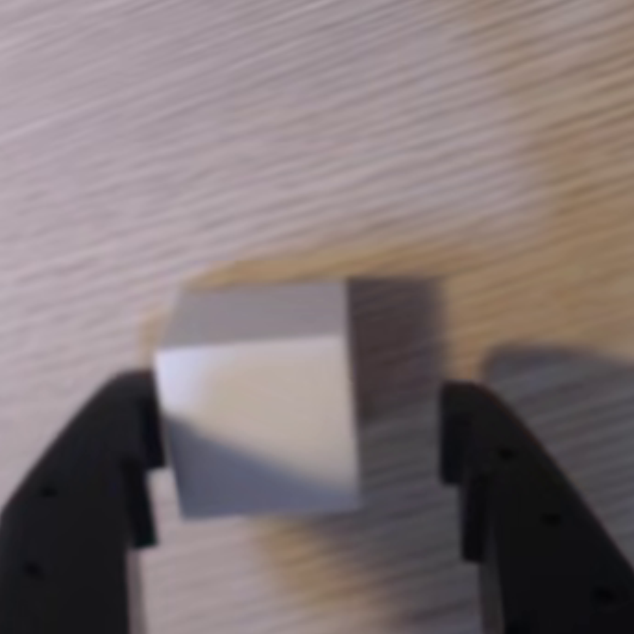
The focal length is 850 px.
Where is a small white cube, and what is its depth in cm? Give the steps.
Position in the image: (252, 359)
Endpoints: (161, 407), (353, 395)
Apparent size = √((353 - 161)² + (407 - 395)²) = 192 px
Real size ≈ 2.7 cm
Depth = focal length · real size / apparent size = 850 · 2.7 / 192 = 12.0 cm
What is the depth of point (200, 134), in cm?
14.8
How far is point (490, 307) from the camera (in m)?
0.15
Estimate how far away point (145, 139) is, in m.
0.15
